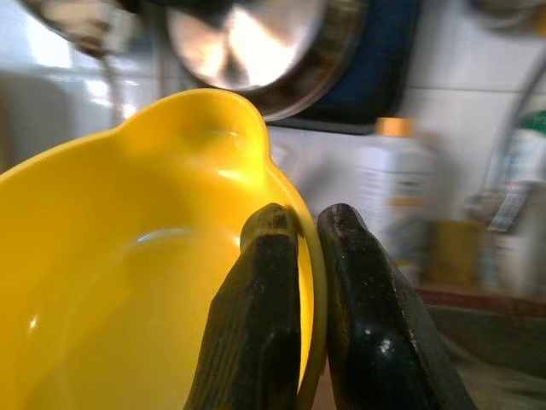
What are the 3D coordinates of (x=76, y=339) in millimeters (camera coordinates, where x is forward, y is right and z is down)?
(130, -76, 53)

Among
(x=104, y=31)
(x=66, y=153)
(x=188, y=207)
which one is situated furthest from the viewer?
(x=104, y=31)

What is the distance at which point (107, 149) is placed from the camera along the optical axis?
0.127 m

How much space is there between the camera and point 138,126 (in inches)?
5.10

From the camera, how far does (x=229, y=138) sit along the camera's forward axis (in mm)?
138

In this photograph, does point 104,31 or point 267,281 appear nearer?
point 267,281

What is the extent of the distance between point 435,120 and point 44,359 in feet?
1.735

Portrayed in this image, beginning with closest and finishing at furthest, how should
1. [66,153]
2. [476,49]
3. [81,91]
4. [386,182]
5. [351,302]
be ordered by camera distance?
1. [351,302]
2. [66,153]
3. [386,182]
4. [476,49]
5. [81,91]

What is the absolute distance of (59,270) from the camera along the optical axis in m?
0.133

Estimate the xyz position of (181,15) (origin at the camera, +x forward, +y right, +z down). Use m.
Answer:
(0.462, -0.127, -0.251)

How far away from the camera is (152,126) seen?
13.2 cm

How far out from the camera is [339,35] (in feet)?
1.367

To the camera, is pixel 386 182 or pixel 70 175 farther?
pixel 386 182

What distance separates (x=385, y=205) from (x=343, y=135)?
0.470 ft

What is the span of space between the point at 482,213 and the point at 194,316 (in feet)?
1.604

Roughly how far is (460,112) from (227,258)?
48.6cm

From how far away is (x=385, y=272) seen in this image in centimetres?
6.7

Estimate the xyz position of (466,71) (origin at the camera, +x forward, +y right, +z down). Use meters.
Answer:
(0.488, 0.273, -0.185)

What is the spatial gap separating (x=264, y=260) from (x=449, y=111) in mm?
522

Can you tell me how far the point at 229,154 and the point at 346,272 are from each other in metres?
0.085

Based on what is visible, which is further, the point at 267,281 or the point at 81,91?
the point at 81,91

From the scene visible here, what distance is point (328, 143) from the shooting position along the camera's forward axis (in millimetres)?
532

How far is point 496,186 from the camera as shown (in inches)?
19.03
